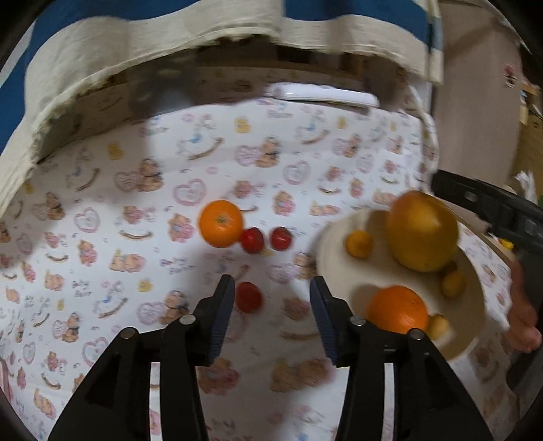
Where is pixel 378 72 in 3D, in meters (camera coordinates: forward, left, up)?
(0.248, -0.185, 0.264)

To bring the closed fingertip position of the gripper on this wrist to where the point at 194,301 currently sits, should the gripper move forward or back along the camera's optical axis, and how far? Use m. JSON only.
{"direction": "forward", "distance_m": 0.040}

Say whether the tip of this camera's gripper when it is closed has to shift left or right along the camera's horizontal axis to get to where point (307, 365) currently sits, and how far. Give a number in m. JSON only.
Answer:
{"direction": "right", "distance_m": 0.027}

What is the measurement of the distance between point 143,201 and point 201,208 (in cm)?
6.8

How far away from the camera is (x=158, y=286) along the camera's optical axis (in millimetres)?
180

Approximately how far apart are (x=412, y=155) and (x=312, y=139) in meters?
0.26

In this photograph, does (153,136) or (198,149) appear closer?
(153,136)

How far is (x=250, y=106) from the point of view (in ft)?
0.61

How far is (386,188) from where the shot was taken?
12.65 inches

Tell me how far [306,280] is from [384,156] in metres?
0.26

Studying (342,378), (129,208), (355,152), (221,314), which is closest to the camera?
(221,314)

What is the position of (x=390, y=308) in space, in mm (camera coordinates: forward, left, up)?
(117, -81, -56)

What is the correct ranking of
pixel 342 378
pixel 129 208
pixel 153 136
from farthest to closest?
pixel 129 208 > pixel 153 136 > pixel 342 378

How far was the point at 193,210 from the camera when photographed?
227 mm

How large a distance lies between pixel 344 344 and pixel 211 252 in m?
0.18

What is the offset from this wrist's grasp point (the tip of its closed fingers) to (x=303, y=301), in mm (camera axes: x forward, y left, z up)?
(42, -29, -31)

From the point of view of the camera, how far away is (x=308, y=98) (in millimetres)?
202

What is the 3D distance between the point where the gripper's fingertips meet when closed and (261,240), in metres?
0.08

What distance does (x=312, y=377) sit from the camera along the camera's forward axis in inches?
4.63

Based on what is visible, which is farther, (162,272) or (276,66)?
(276,66)

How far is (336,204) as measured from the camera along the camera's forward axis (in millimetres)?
297

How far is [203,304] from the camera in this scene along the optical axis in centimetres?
8.8

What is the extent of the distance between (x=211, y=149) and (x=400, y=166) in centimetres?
32.7

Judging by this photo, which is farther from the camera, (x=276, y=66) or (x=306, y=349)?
(x=276, y=66)

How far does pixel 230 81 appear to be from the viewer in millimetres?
253

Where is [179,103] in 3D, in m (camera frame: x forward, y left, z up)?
(0.170, 0.093, 0.125)

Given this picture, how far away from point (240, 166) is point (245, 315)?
0.15 meters
